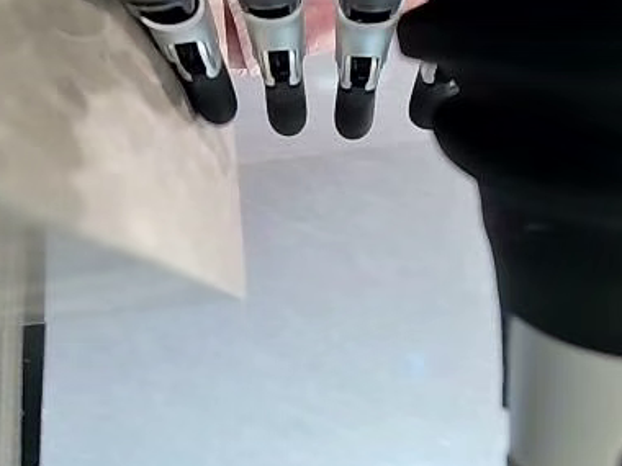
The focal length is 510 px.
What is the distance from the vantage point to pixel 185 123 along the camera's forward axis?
13.0 cm

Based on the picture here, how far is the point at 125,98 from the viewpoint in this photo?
0.093 meters

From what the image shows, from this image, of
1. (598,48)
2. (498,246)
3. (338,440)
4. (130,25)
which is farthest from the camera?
(338,440)

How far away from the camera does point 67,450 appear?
44.25 inches

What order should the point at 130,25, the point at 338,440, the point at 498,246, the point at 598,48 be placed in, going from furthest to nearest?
the point at 338,440
the point at 130,25
the point at 498,246
the point at 598,48

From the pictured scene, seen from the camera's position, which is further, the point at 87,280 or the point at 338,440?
the point at 338,440

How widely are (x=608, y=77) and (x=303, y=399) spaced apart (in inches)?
45.55

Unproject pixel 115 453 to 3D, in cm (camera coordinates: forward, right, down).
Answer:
(112.0, -41.0, 46.2)

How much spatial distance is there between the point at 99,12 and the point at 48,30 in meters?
0.015

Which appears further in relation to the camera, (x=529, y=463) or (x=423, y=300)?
(x=423, y=300)

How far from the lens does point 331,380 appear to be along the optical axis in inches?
44.96

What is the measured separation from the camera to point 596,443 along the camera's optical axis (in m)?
0.072

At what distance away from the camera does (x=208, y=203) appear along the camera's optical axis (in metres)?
0.147

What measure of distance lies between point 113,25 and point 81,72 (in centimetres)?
1.5

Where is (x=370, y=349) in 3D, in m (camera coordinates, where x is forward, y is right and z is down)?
(1.151, 0.133, 0.259)

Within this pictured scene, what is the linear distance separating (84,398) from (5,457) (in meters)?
0.175

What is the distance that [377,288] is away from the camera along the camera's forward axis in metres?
1.174

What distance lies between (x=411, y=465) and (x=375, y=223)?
52.6 cm

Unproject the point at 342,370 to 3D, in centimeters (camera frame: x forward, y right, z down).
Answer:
(114.5, 7.0, 30.3)

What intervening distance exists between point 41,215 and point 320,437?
44.66 inches

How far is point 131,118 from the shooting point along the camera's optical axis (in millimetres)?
96

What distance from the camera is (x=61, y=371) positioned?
3.791 ft

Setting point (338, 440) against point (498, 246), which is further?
point (338, 440)
